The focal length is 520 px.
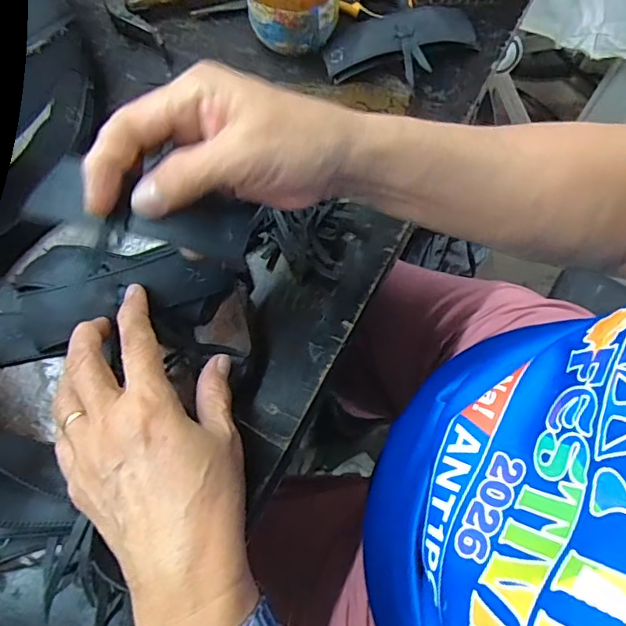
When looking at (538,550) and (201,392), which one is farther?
(201,392)

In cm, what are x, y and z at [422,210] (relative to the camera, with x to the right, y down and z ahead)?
(6.3, -5.9, 29.9)

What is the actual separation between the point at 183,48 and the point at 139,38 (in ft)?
0.128

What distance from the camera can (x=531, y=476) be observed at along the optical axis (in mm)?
225

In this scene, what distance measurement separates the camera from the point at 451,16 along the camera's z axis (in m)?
0.440

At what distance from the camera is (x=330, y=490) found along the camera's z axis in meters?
0.524

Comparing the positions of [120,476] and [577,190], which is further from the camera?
[577,190]

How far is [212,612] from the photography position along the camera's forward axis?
0.221 meters

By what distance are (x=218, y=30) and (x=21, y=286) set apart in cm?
28.1

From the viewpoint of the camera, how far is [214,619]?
221 millimetres

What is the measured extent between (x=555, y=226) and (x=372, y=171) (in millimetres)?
119

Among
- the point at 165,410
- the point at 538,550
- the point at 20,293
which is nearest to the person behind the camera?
the point at 538,550

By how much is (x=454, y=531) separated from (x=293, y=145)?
0.190 metres

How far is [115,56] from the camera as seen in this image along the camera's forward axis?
44.6 cm

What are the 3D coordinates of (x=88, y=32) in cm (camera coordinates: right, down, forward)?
(-19.6, -24.4, 45.3)

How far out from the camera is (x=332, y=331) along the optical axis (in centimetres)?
35.9

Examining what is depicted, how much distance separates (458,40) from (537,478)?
1.199 ft

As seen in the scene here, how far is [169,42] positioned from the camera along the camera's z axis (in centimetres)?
44.9

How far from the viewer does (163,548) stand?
229 millimetres

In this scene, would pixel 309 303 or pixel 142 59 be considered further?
pixel 142 59

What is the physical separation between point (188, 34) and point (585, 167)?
0.346 meters

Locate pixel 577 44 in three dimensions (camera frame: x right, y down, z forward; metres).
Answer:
(0.427, -0.432, 0.839)

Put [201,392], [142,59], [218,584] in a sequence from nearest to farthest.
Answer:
1. [218,584]
2. [201,392]
3. [142,59]
